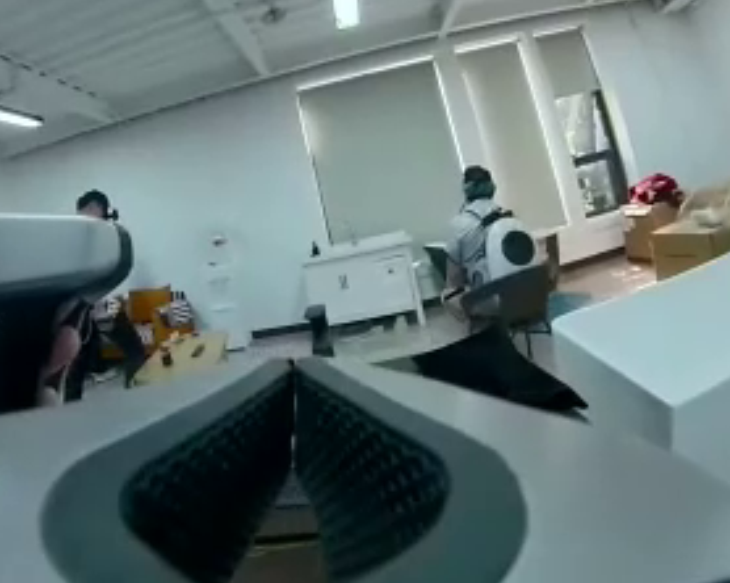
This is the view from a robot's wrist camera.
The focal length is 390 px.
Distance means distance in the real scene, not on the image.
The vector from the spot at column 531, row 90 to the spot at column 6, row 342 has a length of 4.8 m.
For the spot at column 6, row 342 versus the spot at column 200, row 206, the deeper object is the spot at column 200, row 206.
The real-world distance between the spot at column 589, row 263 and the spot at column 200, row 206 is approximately 4.2 m.
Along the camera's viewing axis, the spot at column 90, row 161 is 3.7 m out.
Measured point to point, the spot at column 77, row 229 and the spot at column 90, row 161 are 4.9 m apart.
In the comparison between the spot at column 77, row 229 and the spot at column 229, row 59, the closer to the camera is the spot at column 77, row 229.
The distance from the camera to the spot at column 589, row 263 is 4.2 m.
